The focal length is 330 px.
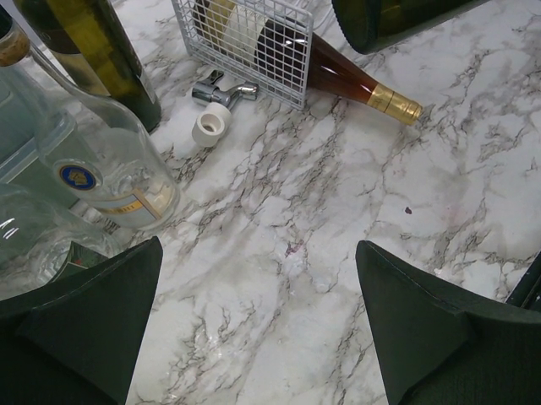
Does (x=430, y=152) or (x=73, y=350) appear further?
(x=430, y=152)

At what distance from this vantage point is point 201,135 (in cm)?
39.1

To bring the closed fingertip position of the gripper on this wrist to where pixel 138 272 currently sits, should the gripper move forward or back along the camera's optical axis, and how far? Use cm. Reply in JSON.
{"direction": "back", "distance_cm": 2.5}

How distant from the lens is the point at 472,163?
1.389ft

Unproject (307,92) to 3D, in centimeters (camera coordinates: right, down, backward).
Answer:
(4.8, -16.3, -47.1)

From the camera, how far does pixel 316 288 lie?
36.7 cm

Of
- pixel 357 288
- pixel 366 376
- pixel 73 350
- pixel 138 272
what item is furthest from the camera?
pixel 357 288

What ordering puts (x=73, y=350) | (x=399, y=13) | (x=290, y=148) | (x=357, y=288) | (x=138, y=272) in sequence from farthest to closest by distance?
1. (x=290, y=148)
2. (x=357, y=288)
3. (x=399, y=13)
4. (x=138, y=272)
5. (x=73, y=350)

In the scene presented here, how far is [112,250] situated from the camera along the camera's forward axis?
1.153 ft

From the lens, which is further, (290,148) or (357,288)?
(290,148)

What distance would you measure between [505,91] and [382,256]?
0.49 metres

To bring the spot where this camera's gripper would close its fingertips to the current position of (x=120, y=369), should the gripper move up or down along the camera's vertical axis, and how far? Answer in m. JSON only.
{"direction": "down", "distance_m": 0.036}

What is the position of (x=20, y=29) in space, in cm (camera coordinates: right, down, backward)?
(-14.9, -10.4, -19.4)

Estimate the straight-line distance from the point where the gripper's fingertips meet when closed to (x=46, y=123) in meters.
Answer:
0.20

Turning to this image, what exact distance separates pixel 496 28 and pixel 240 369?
24.20 inches

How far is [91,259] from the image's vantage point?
30.4cm

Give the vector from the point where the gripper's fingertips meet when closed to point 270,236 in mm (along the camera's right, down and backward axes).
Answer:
(4, 17, -242)

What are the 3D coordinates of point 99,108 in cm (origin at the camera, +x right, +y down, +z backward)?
(-13.9, -7.9, -26.2)

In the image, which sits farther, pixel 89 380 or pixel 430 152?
pixel 430 152

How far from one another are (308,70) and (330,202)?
0.17 meters

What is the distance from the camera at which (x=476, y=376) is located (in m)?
0.06

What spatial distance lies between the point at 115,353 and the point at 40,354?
0.122ft

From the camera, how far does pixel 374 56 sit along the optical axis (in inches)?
19.43

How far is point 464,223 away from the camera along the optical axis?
393 mm

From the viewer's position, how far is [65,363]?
82 mm

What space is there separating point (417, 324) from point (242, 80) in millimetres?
452

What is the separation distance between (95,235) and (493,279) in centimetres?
42.4
